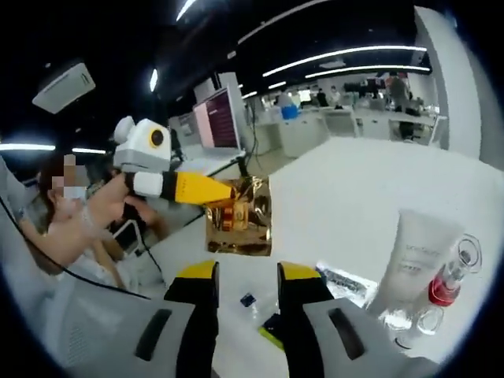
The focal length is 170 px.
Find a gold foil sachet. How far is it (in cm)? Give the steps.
Pixel: (239, 222)
Edges: (238, 179), (238, 253)
Apparent size = 253 - 179 = 74 px
Physical size ≈ 6.3 cm
Distance = focal length × physical size / apparent size = 170 × 6.3 / 74 = 14.5 cm
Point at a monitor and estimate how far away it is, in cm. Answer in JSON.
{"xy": [216, 122], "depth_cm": 62.0}
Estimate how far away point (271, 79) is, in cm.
485.3
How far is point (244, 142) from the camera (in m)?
3.96
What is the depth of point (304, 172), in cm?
63.3
